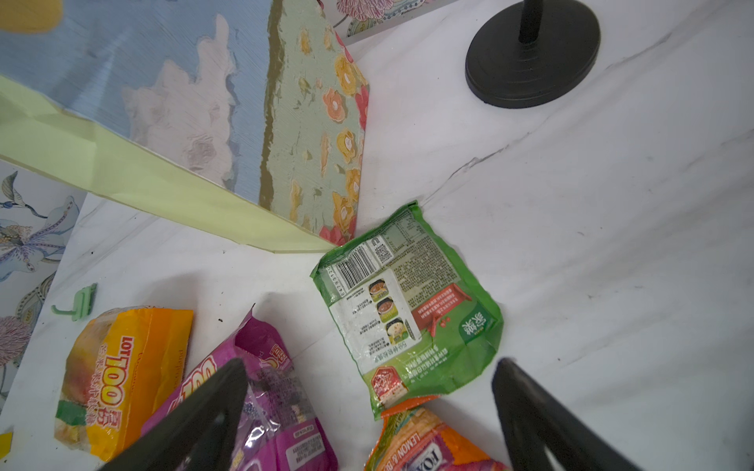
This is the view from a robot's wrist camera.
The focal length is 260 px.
Question: Taking the orange-yellow packet at pixel (124, 364) as reference, does the green packet at pixel (417, 318) lie to the right or left of it in the picture?
Answer: right

Question: do the fingertips undershoot the green packet at pixel (417, 318) when the gripper goes 4 centimeters forward? (Y/N)
Answer: Y

